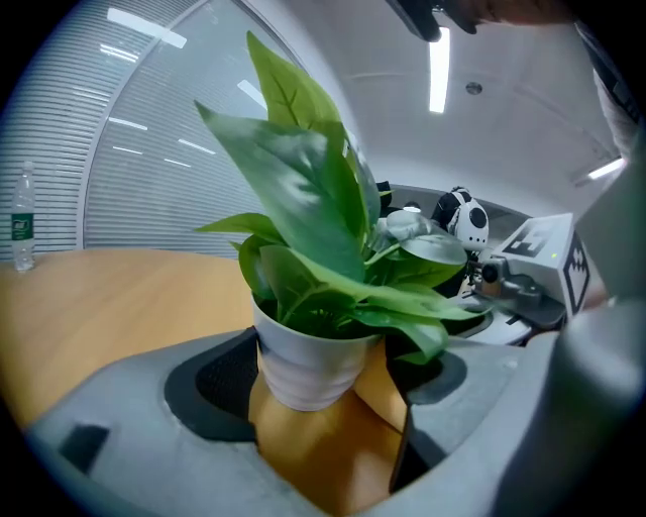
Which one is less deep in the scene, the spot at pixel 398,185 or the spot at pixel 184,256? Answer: the spot at pixel 184,256
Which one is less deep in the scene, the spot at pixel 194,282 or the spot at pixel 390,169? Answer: the spot at pixel 194,282
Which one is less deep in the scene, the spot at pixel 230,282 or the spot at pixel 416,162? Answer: the spot at pixel 230,282
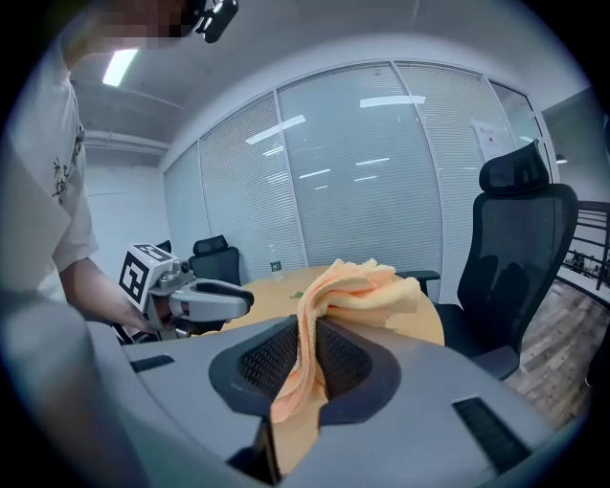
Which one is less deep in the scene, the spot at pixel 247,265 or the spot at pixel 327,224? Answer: the spot at pixel 327,224
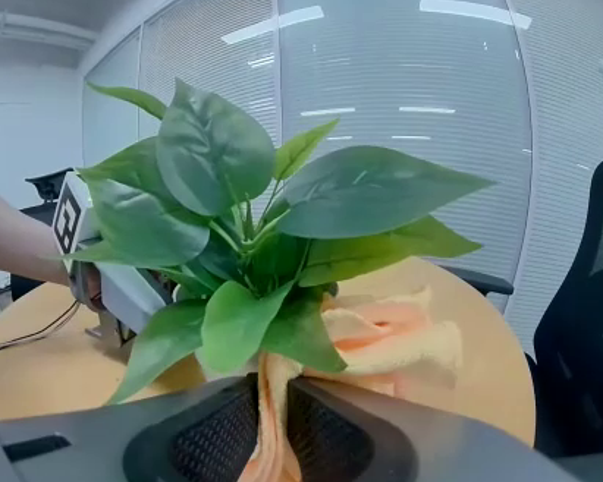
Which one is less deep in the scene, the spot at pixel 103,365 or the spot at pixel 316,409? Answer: the spot at pixel 316,409
